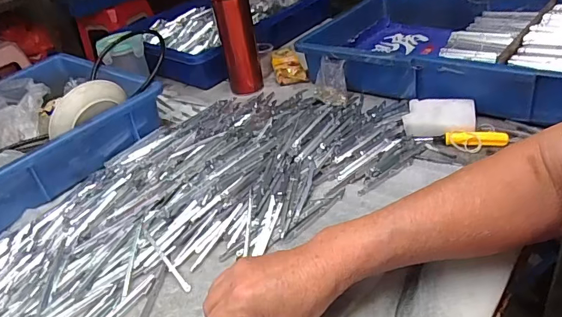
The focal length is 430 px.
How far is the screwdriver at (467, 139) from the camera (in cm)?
52.5
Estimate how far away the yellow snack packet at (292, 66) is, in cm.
78.6
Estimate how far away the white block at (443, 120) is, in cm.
55.9
